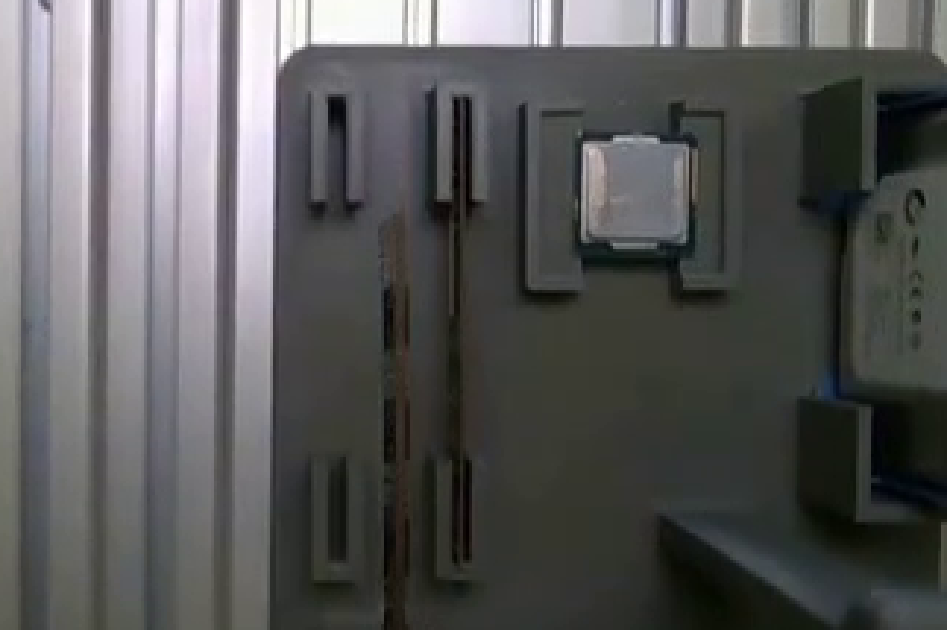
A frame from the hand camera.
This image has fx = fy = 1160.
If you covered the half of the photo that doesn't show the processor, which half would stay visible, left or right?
right
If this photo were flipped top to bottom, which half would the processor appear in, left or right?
right
